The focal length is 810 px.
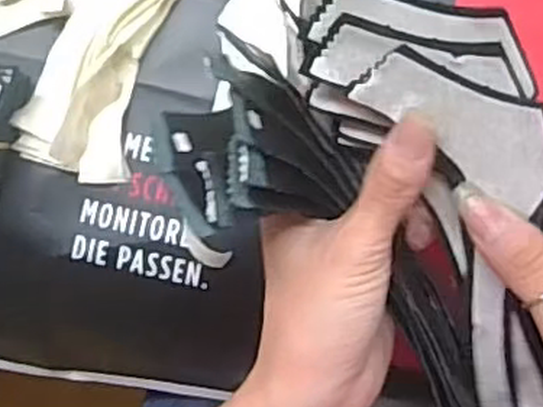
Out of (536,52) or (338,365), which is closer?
(338,365)

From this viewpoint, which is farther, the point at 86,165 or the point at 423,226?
the point at 86,165

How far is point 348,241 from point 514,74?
3.20 inches

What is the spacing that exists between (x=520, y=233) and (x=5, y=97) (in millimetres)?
238

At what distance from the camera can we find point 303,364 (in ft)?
0.986

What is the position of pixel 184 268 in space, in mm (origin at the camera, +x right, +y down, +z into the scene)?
(-44, 33, 409)

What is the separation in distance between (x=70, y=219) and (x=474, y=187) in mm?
207

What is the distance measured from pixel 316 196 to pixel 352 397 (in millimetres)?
77

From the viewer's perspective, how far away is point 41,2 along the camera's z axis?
0.403 metres

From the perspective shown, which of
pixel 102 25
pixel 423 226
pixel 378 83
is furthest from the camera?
pixel 102 25

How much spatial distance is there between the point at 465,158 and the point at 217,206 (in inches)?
3.55

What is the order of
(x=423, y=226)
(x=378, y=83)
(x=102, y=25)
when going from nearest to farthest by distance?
(x=378, y=83) → (x=423, y=226) → (x=102, y=25)

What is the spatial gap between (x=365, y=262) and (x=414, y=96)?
0.203ft

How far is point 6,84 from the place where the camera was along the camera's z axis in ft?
1.235

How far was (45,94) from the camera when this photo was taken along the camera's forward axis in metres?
0.399

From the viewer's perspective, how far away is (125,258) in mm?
409

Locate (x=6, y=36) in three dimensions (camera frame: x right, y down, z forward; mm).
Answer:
(-137, -86, 408)

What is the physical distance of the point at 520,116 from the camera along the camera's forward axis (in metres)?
0.281

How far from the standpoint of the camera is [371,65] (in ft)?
0.926

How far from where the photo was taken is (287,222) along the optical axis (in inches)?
12.85

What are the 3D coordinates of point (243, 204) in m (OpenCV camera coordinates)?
(-0.010, 0.000, 0.288)

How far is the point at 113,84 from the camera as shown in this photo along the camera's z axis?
402 millimetres

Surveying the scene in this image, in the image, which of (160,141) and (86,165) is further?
(86,165)
